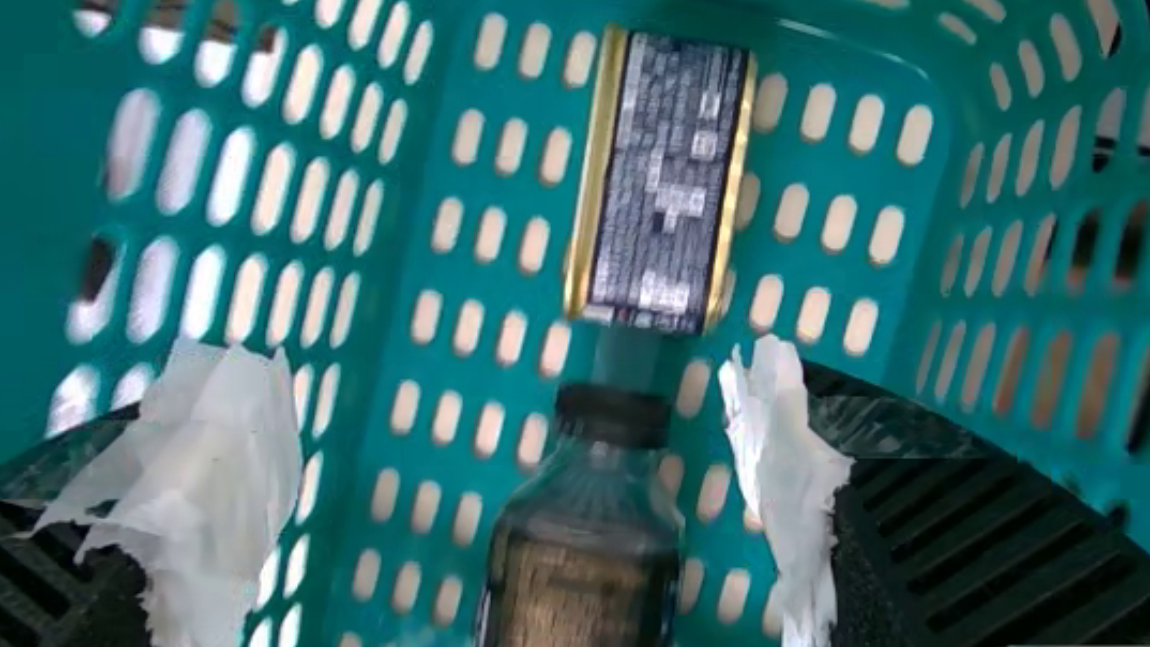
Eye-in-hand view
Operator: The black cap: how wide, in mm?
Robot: 18 mm
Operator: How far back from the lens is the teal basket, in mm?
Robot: 262 mm
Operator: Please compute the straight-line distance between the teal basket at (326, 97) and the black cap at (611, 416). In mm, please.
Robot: 136 mm
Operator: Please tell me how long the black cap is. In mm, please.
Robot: 38 mm
